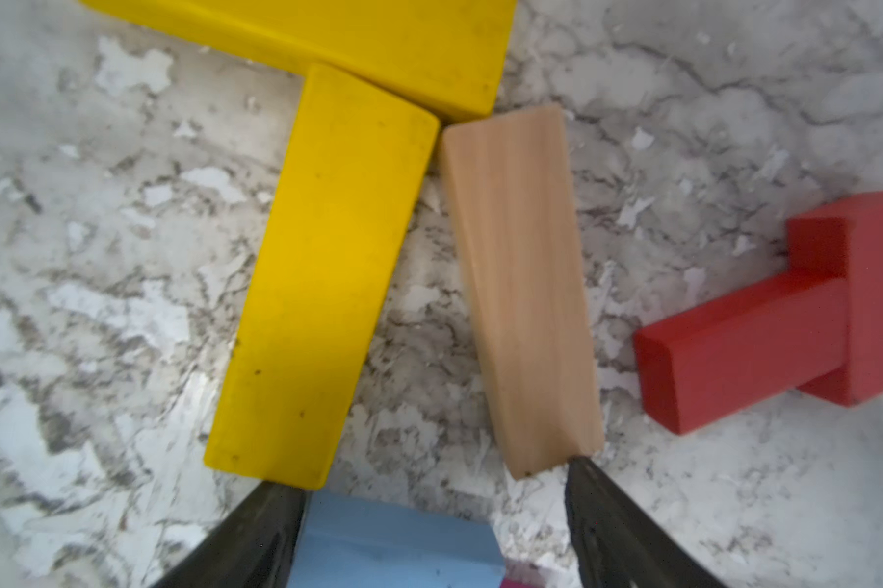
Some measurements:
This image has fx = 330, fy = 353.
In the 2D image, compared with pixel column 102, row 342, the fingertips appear lower.
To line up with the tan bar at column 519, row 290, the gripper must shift right.
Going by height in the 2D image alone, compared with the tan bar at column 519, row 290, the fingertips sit lower.
